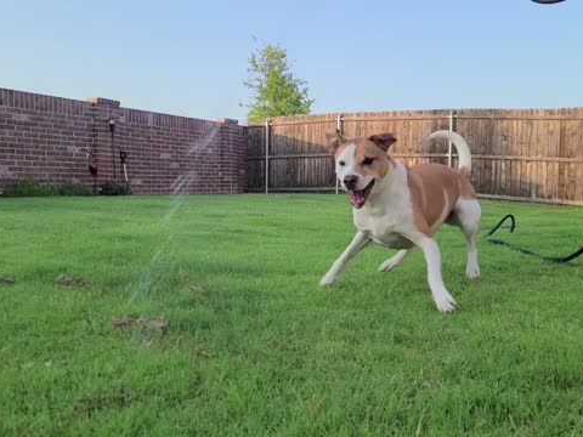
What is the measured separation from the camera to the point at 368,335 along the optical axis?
8.89ft

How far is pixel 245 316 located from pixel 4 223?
4628 mm

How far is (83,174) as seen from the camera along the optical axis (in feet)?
47.6

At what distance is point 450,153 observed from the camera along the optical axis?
54.5ft

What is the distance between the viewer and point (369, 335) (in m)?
2.71

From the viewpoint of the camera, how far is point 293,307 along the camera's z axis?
10.6ft

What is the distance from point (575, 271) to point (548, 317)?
5.43ft

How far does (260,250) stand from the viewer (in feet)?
17.6

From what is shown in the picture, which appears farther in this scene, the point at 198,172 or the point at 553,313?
the point at 198,172

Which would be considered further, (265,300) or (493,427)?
(265,300)

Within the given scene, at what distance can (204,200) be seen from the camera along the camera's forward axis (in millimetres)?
14134

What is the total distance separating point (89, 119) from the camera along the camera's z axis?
14.7 meters

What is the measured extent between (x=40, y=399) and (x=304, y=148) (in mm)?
17576

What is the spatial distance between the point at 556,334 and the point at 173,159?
1572 cm

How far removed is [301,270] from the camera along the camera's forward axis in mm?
4473

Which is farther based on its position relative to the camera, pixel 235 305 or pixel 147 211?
pixel 147 211

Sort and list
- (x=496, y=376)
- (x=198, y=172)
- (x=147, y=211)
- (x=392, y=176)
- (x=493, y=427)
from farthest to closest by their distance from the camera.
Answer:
(x=198, y=172), (x=147, y=211), (x=392, y=176), (x=496, y=376), (x=493, y=427)

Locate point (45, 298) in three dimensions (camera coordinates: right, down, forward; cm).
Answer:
(-126, 41, 321)

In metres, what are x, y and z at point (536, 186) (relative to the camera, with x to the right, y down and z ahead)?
(6.10, -0.80, 15.74)

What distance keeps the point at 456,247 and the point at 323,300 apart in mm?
3102

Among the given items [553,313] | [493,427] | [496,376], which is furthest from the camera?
[553,313]

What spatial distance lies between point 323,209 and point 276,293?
7642 mm

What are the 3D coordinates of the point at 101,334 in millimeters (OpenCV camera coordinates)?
(-789, 481, 2605)
